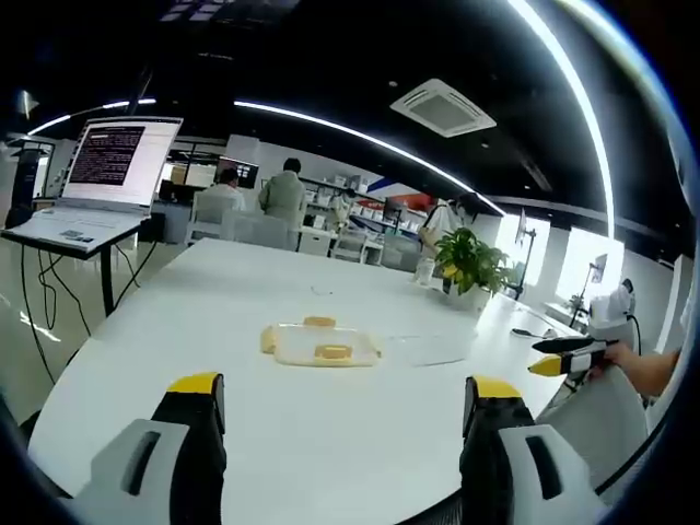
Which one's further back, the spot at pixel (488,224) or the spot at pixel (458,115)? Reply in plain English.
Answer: The spot at pixel (488,224) is further.
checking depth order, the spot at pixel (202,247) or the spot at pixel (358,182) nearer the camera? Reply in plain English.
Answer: That would be the spot at pixel (202,247).
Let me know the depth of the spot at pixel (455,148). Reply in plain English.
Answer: The camera is 3.35 meters from the spot at pixel (455,148).
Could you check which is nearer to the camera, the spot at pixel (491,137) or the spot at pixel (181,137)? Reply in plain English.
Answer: The spot at pixel (491,137) is in front.
